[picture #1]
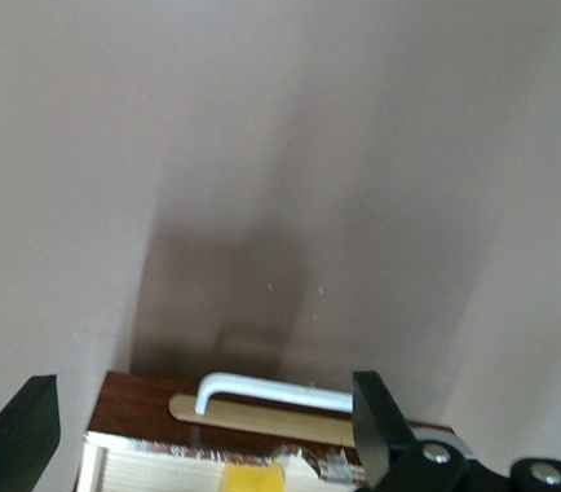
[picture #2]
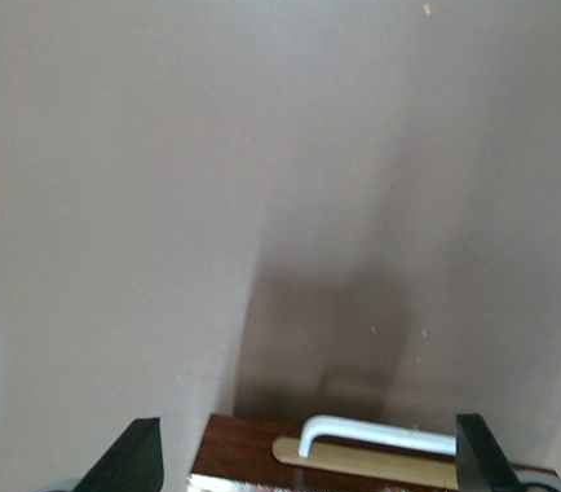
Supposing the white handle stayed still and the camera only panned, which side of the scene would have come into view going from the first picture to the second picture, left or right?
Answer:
left
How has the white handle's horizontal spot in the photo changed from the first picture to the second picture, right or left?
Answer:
right
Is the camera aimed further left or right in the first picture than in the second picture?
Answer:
right
